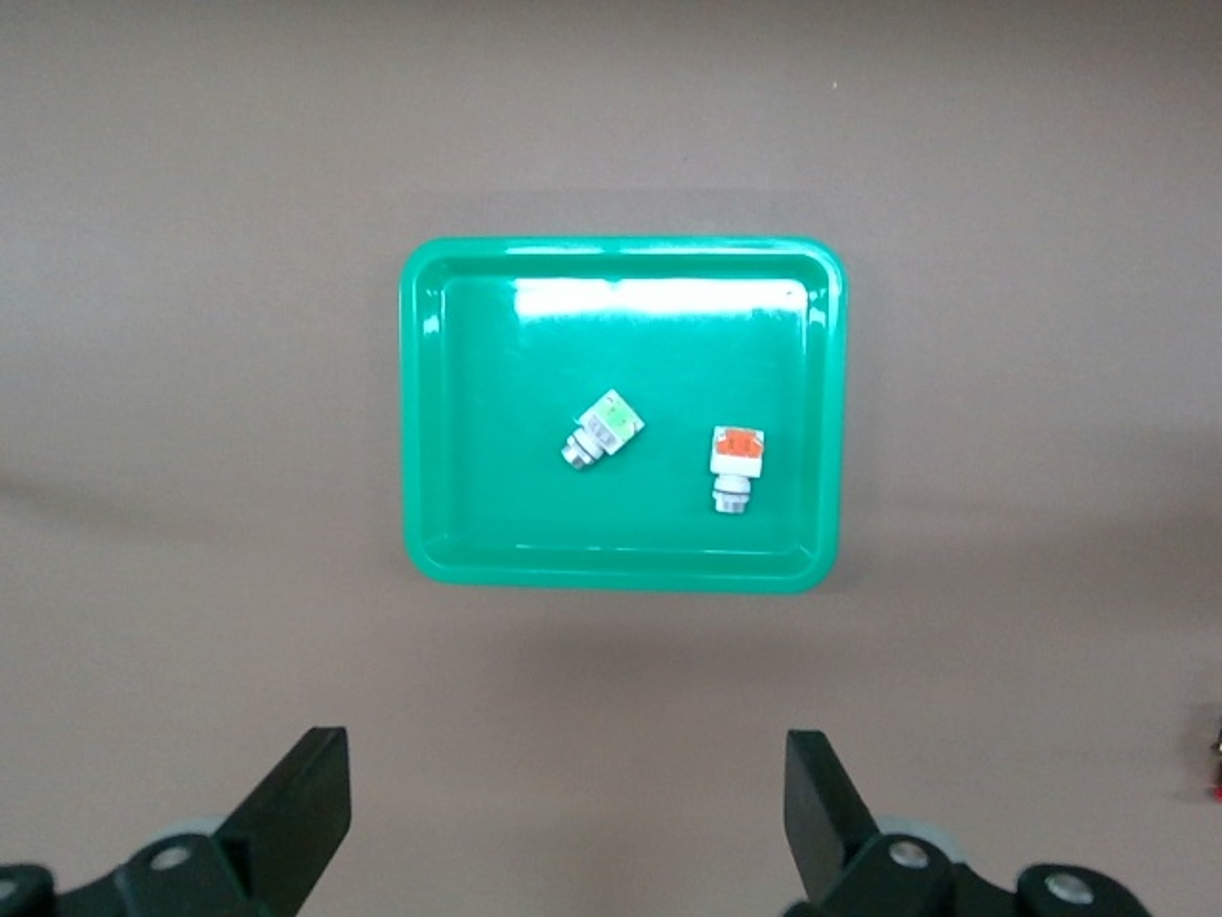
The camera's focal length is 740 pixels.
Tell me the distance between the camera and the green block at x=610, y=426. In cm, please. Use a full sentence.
The distance between the lens and the green block at x=610, y=426 is 56 cm.
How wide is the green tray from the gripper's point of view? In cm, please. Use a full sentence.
From the image, the width of the green tray is estimated at 34 cm.
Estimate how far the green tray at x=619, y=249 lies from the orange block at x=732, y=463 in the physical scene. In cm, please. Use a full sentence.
The orange block at x=732, y=463 and the green tray sit about 18 cm from each other.
